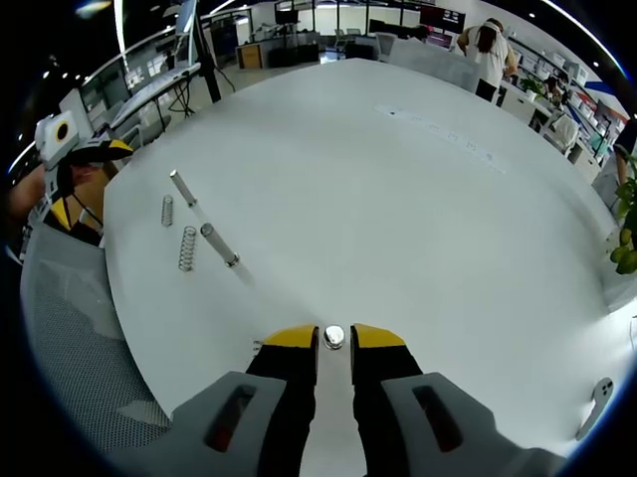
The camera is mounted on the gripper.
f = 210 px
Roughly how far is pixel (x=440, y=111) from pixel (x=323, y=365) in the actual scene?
Around 56.7 cm, point to point.
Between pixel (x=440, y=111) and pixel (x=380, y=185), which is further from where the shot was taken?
Farther: pixel (x=440, y=111)
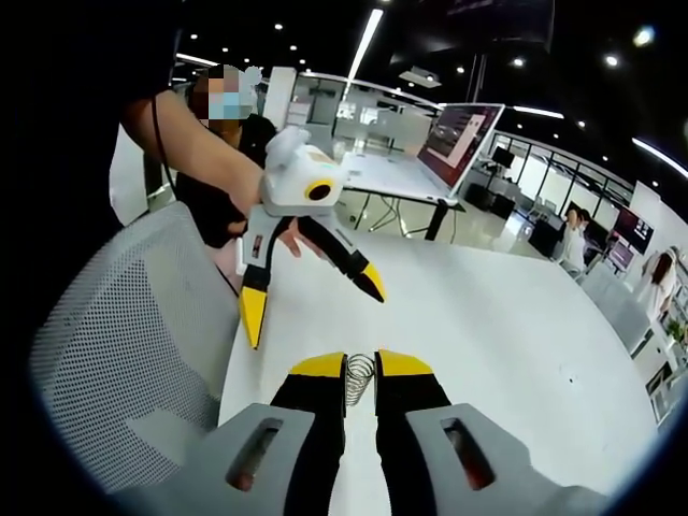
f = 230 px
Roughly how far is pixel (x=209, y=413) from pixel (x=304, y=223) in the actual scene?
Around 25.1 cm, point to point.
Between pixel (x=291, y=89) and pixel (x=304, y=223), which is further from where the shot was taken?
Farther: pixel (x=291, y=89)
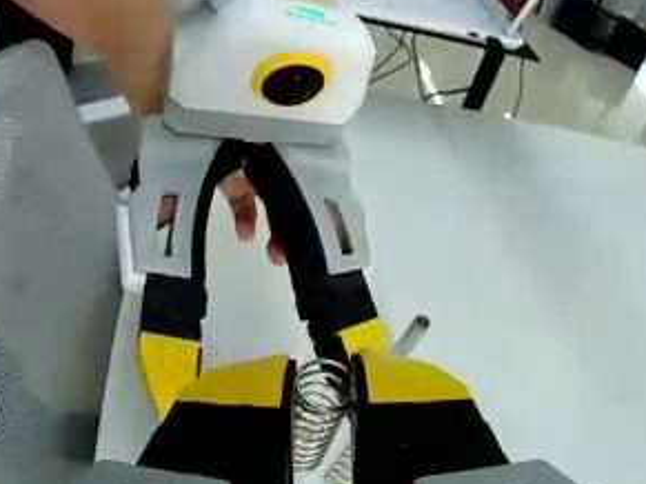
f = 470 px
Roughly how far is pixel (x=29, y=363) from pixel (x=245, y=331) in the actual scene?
Around 14.9 cm, point to point.
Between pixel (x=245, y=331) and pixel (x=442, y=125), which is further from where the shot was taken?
Farther: pixel (x=442, y=125)
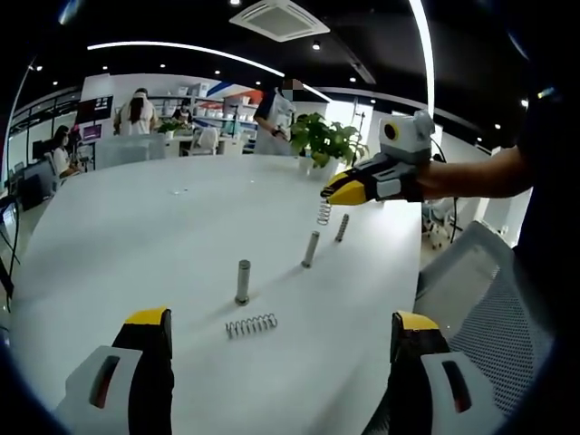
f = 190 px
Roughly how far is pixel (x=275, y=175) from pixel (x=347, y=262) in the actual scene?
Around 60.3 cm, point to point.
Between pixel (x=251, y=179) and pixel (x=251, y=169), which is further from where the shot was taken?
Farther: pixel (x=251, y=169)
